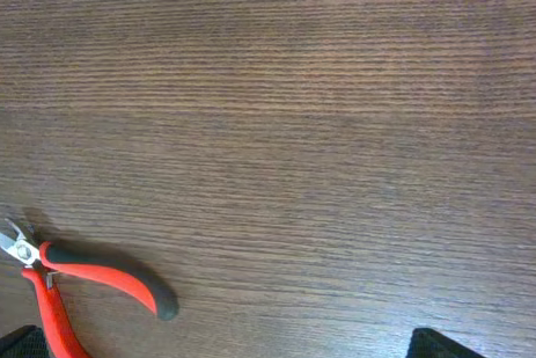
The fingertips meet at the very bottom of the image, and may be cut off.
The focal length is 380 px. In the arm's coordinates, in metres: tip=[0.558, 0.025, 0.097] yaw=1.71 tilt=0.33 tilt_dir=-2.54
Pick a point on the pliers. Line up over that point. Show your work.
Pliers: pixel (45, 260)
Spot straight below the gripper: (254, 248)
Offset right in the picture ~ -0.112 m
Offset up in the picture ~ -0.009 m
Picture right, in the arm's axes = (cos(yaw), sin(yaw)) = (cos(1.71), sin(1.71)) = (-0.139, 0.990)
Picture up, in the arm's axes = (-sin(yaw), cos(yaw)) = (-0.990, -0.139)
Move = offset right * picture right + offset up * picture up = -0.112 * (-0.139, 0.990) + (-0.009) * (-0.990, -0.139) = (0.024, -0.110) m
New position = tip + move = (0.558, 0.025) + (0.024, -0.110) = (0.582, -0.085) m
Length of the move = sqrt(0.024**2 + (-0.110)**2) = 0.113 m
Already lined up (within 0.02 m)? 0.113 >= 0.02, so no
